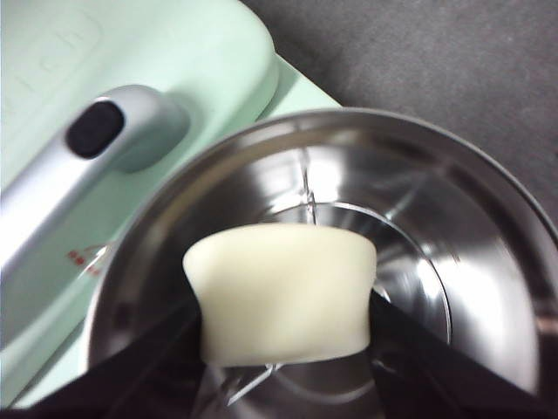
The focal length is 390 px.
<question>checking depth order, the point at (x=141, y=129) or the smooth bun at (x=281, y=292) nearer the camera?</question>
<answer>the smooth bun at (x=281, y=292)</answer>
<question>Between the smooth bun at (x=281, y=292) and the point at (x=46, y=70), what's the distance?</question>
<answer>6.4 inches</answer>
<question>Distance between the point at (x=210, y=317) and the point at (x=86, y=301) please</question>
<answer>4.7 inches</answer>
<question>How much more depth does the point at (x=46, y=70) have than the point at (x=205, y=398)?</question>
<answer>1.3 inches</answer>
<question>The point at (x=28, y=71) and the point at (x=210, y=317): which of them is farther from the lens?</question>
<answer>the point at (x=28, y=71)</answer>
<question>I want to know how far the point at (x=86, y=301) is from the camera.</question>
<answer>7.5 inches</answer>
